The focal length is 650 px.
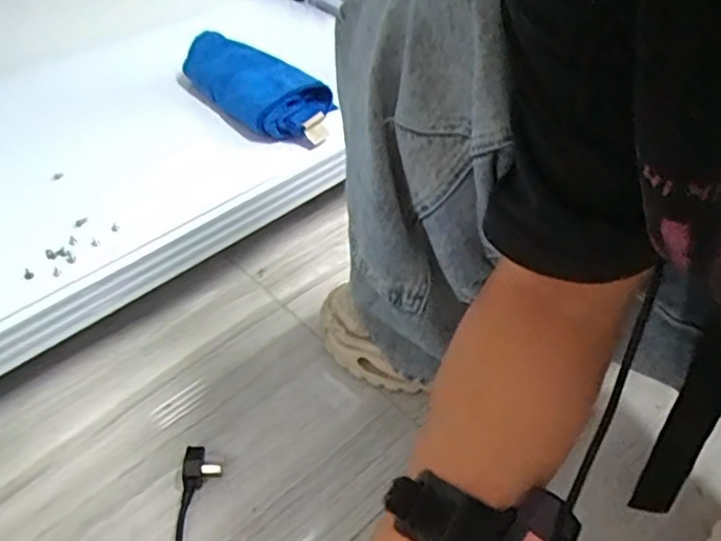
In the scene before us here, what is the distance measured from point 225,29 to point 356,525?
811mm

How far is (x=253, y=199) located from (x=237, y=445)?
256mm

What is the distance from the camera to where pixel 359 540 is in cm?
57.5

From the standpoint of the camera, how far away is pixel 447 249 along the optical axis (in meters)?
0.430

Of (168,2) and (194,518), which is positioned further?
(168,2)

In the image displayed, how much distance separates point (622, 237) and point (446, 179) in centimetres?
11.6

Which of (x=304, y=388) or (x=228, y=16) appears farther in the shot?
(x=228, y=16)

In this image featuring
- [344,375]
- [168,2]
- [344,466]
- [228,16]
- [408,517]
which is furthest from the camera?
[228,16]

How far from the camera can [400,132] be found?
14.88 inches

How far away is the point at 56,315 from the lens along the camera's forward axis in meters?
0.585

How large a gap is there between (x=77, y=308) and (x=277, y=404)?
217 mm

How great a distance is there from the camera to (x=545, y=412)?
35.5 centimetres

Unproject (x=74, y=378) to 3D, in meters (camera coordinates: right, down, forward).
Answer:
(-0.299, 0.113, 0.676)

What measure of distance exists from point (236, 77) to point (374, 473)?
466 millimetres

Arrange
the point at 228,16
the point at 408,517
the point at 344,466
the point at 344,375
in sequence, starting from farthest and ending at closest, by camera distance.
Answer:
the point at 228,16 → the point at 344,375 → the point at 344,466 → the point at 408,517

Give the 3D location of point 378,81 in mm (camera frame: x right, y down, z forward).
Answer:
(10, -108, 371)

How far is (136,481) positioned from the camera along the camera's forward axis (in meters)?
0.603

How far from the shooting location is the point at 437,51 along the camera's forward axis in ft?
1.111

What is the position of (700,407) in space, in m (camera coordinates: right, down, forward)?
(0.239, 0.096, 0.453)

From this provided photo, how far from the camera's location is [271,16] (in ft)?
3.690

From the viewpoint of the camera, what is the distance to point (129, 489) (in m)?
0.598

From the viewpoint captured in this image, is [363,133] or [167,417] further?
[167,417]

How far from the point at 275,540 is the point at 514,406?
31.7 centimetres
